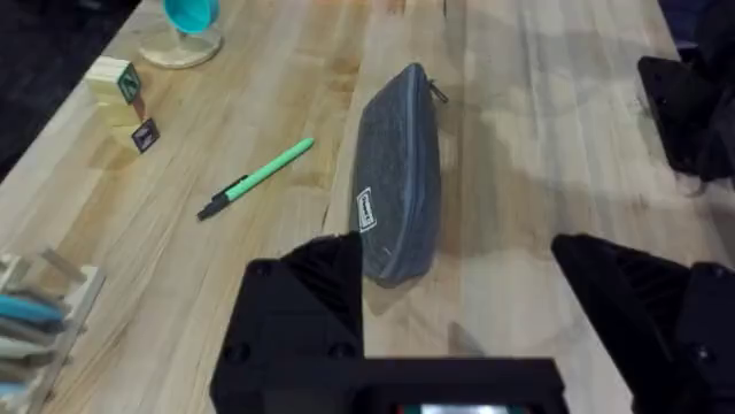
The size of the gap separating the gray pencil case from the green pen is 5.1 cm.
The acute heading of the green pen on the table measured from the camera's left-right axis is 45°.
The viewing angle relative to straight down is 33°.
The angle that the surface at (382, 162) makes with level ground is 58°.
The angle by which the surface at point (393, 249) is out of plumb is 31°.
